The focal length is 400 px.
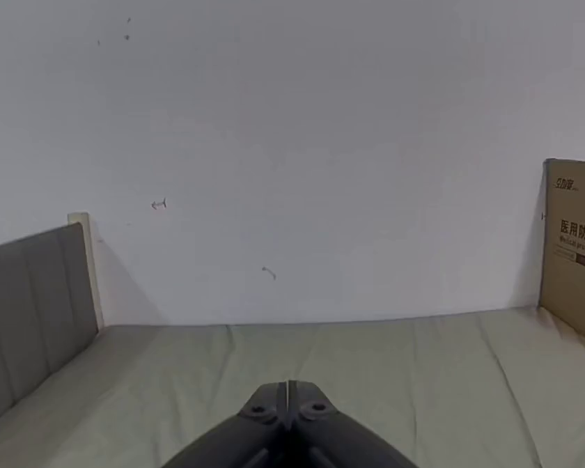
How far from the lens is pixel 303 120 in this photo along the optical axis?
44.38 inches

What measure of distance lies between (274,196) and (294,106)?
271mm

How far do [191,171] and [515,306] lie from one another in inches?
45.37

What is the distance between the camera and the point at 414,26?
1069mm

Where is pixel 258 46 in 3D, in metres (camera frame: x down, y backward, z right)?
(-0.558, -1.090, -0.099)

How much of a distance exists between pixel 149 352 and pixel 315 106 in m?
0.848

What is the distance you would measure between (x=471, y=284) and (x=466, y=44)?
76.7 centimetres

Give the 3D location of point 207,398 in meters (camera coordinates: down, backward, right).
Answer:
(0.358, -0.802, -0.182)

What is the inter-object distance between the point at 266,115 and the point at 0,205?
3.351 ft

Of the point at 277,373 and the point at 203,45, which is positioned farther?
the point at 203,45

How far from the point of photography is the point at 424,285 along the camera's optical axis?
120.2 cm

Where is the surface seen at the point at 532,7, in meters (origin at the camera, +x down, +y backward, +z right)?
(-0.755, -1.033, 0.813)

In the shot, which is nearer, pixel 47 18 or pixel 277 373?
pixel 277 373

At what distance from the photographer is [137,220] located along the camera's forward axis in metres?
1.188

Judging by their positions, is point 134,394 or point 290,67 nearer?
point 134,394

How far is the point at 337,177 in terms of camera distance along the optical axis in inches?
45.46

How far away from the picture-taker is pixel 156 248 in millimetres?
1202

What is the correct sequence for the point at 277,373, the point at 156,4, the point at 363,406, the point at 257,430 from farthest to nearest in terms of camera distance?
the point at 156,4 > the point at 277,373 > the point at 363,406 > the point at 257,430

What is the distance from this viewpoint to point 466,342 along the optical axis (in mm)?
990

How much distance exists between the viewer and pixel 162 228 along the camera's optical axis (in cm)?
119.1

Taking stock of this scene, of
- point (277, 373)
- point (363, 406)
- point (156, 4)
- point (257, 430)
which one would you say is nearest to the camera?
point (257, 430)

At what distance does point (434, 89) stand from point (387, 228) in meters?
0.452

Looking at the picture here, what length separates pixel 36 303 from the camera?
86.0 cm
